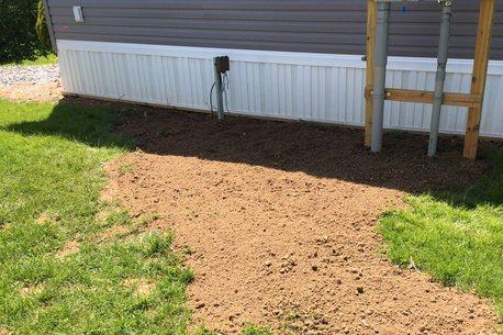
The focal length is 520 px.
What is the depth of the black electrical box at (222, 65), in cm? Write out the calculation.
Endpoints: (222, 55), (222, 74)
Real span ~ 24.7 cm
Span in the image = 74 - 55 = 19 px
Distance from the camera = focal length * real span / span in the image = 520 * 24.7 / 19 = 676.0 cm
